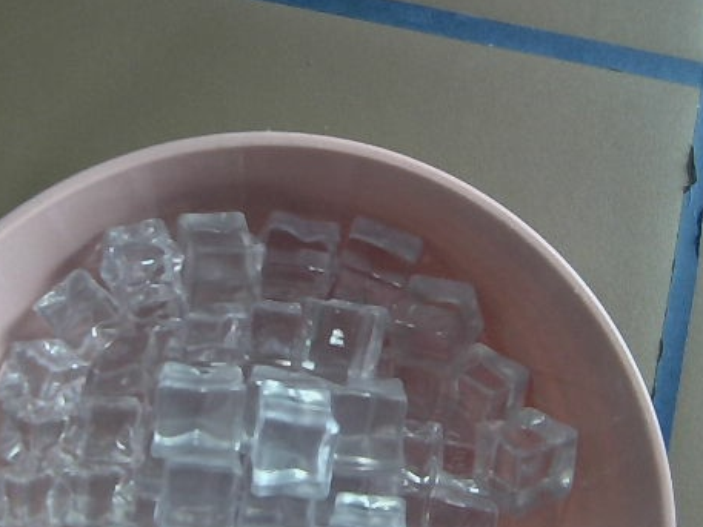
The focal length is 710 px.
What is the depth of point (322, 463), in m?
0.197
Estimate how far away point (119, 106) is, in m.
0.267
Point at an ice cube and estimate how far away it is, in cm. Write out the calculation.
Position in the image: (525, 450)
Endpoints: (526, 407), (526, 510)
Apparent size = 510 - 407 = 103 px
Physical size ≈ 3.1 cm
Distance = focal length × physical size / apparent size = 710 × 3.1 / 103 = 21.4 cm
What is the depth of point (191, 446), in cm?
20.8
